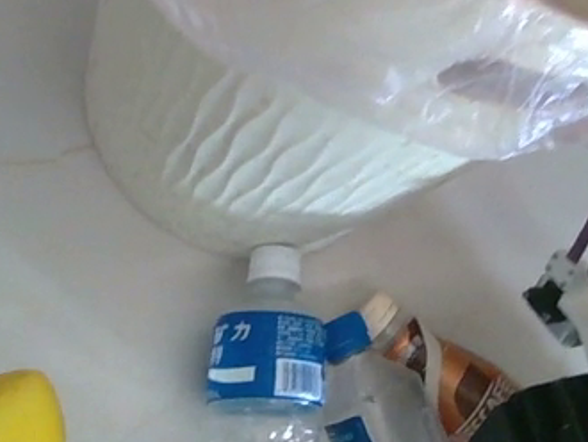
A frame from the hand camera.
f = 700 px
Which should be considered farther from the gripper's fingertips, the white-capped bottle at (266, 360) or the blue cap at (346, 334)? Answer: The blue cap
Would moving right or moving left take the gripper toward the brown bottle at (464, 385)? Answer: Right
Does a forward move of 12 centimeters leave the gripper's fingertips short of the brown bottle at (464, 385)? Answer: Yes
